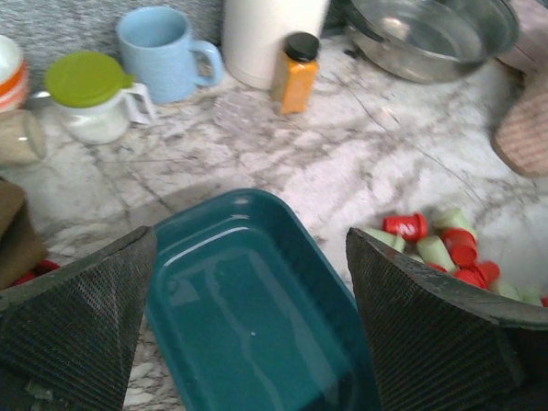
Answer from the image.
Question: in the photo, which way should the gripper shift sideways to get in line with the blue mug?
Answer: Left

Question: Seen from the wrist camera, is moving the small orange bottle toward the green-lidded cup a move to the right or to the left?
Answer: Left

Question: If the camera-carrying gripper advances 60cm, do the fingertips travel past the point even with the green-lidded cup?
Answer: Yes

